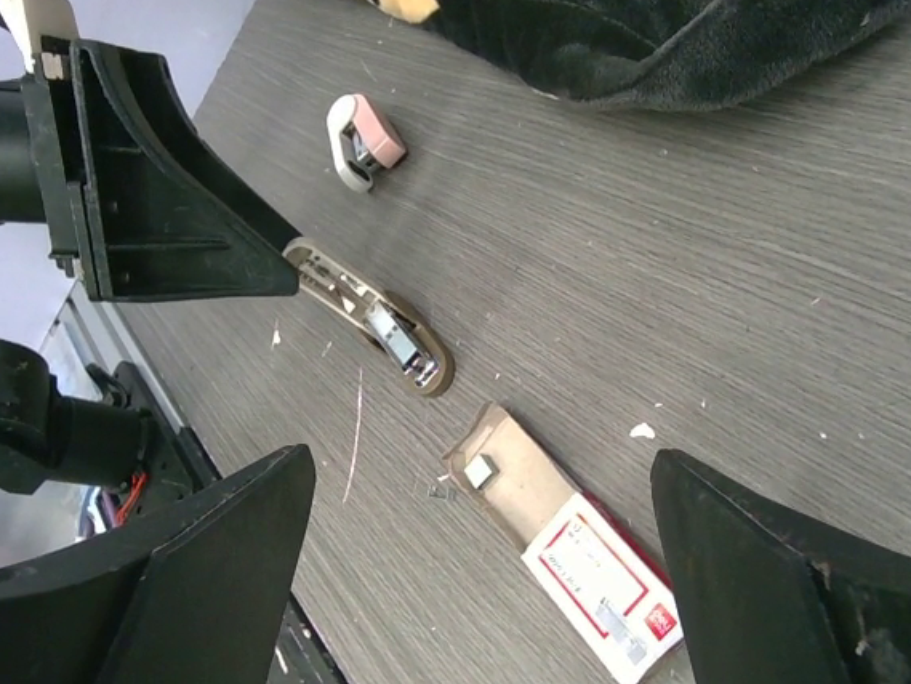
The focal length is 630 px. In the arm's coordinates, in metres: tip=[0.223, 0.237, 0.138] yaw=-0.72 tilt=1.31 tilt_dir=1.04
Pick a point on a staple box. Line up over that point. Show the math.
Staple box: at (617, 603)
Going straight down, the gripper lands at: (665, 530)
Gap right in the image: about -0.018 m
Gap up in the image: about -0.026 m
Image right, in the arm's axes = (cos(yaw), sin(yaw)) = (cos(-0.72), sin(-0.72)) = (0.752, -0.659)
Image up, in the arm's axes = (-sin(yaw), cos(yaw)) = (0.659, 0.752)
Move = gap right * image right + gap up * image up = -0.018 * (0.752, -0.659) + (-0.026) * (0.659, 0.752) = (-0.031, -0.008) m
Target = tip + move = (0.223, 0.237) + (-0.031, -0.008) = (0.192, 0.229) m
Length of the move = sqrt((-0.031)^2 + (-0.008)^2) = 0.032 m
Lined up before the move (within 0.02 m)? 0.032 >= 0.02, so no
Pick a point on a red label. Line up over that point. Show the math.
Red label: at (660, 620)
Going straight down, the gripper lands at: (665, 530)
Gap right in the image: about -0.001 m
Gap up in the image: about -0.033 m
Image right, in the arm's axes = (cos(yaw), sin(yaw)) = (cos(-0.72), sin(-0.72)) = (0.752, -0.659)
Image up, in the arm's axes = (-sin(yaw), cos(yaw)) = (0.659, 0.752)
Move = gap right * image right + gap up * image up = -0.001 * (0.752, -0.659) + (-0.033) * (0.659, 0.752) = (-0.022, -0.024) m
Target = tip + move = (0.223, 0.237) + (-0.022, -0.024) = (0.201, 0.213) m
Length of the move = sqrt((-0.022)^2 + (-0.024)^2) = 0.033 m
Lined up before the move (within 0.02 m)? 0.033 >= 0.02, so no
